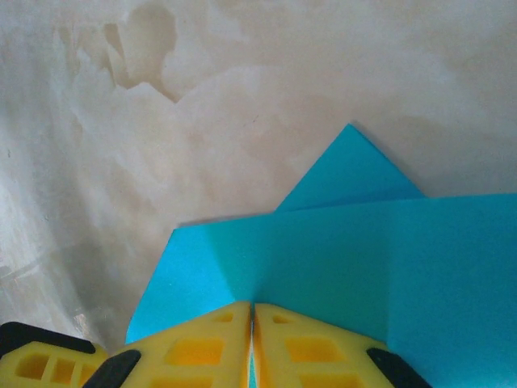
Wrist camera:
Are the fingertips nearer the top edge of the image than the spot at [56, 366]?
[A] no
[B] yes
B
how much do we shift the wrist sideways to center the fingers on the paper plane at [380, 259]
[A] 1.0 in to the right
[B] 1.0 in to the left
A
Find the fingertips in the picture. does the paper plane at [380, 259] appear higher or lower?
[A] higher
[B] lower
A
